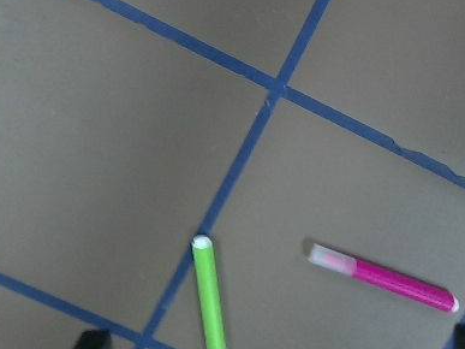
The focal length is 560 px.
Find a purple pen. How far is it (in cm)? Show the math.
Pixel: (440, 299)
Edges: (310, 251), (458, 305)
Span in the image = sqrt((458 - 310)**2 + (305 - 251)**2) = 158 px
Actual span ~ 13.2 cm
Distance = focal length * actual span / span in the image = 560 * 13.2 / 158 = 46.8 cm
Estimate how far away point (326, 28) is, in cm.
43.1
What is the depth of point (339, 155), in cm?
44.8
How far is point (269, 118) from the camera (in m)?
0.441
